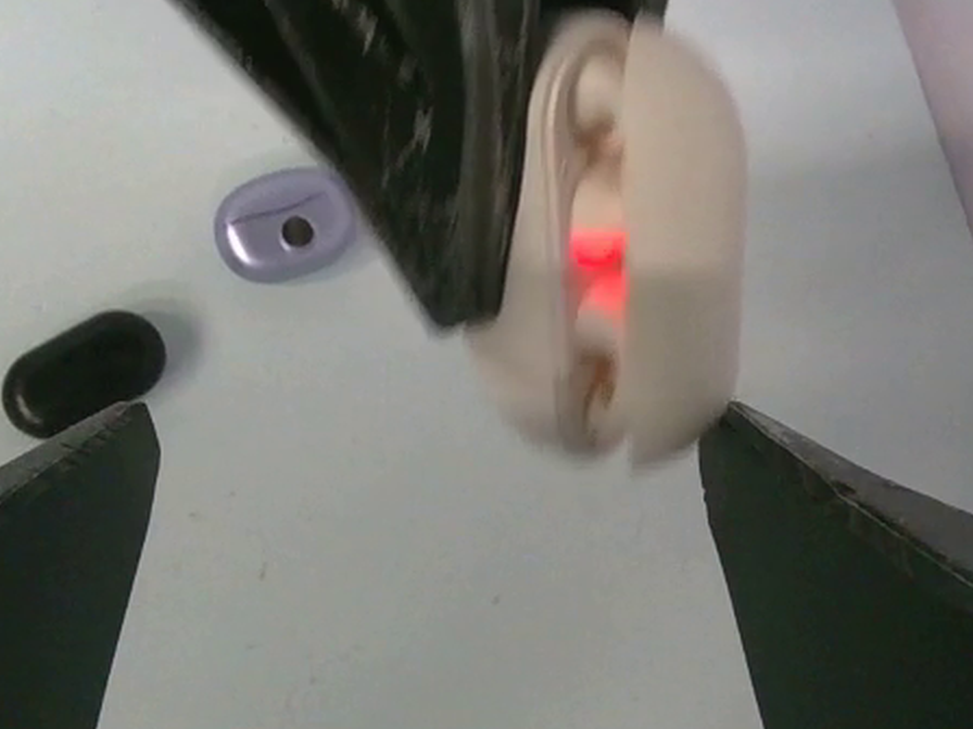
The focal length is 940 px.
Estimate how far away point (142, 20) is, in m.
0.441
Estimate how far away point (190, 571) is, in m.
0.390
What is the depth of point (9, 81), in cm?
41.5
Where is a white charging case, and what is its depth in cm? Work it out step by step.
Position in the image: (609, 343)
Endpoints: (577, 451), (686, 45)
Size in the image = sqrt((686 - 577)**2 + (451 - 45)**2) = 420 px
True size ~ 6.0 cm
Distance from the camera = focal length * true size / size in the image = 940 * 6.0 / 420 = 13.4 cm
